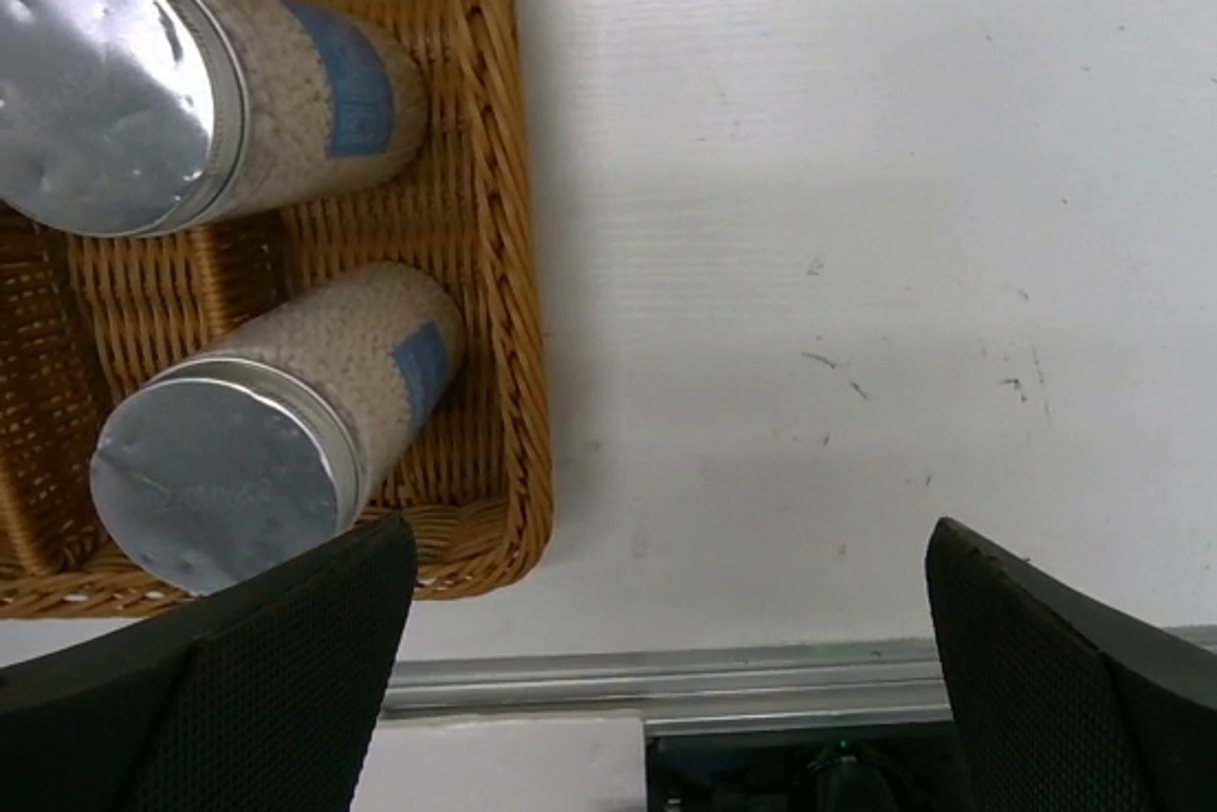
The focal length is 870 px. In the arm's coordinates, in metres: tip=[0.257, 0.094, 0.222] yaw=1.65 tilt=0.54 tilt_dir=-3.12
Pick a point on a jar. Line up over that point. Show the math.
Jar: pixel (179, 95)
Where the gripper would land: (671, 297)
Error right in the picture ≈ -0.098 m
Error up in the picture ≈ 0.072 m
Picture right, in the arm's axes = (cos(yaw), sin(yaw)) = (cos(1.65), sin(1.65)) = (-0.079, 0.997)
Picture up, in the arm's axes = (-sin(yaw), cos(yaw)) = (-0.997, -0.079)
Move = error right × picture right + error up × picture up = -0.098 × (-0.079, 0.997) + 0.072 × (-0.997, -0.079) = (-0.064, -0.103) m
Target = tip + move = (0.257, 0.094) + (-0.064, -0.103) = (0.193, -0.009) m
Distance to move = √((-0.064)² + (-0.103)²) = 0.121 m
Lined up to begin with (within 0.02 m)? 0.121 ≥ 0.02, so no
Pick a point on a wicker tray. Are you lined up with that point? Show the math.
Wicker tray: pixel (95, 313)
Where the gripper would land: (671, 297)
Error right in the picture ≈ -0.224 m
Error up in the picture ≈ -0.004 m
Picture right, in the arm's axes = (cos(yaw), sin(yaw)) = (cos(1.65), sin(1.65)) = (-0.079, 0.997)
Picture up, in the arm's axes = (-sin(yaw), cos(yaw)) = (-0.997, -0.079)
Move = error right × picture right + error up × picture up = -0.224 × (-0.079, 0.997) + (-0.004) × (-0.997, -0.079) = (0.022, -0.223) m
Target = tip + move = (0.257, 0.094) + (0.022, -0.223) = (0.279, -0.129) m
Distance to move = √(0.022² + (-0.223)²) = 0.224 m
Lined up (within 0.02 m)? 0.224 ≥ 0.02, so no
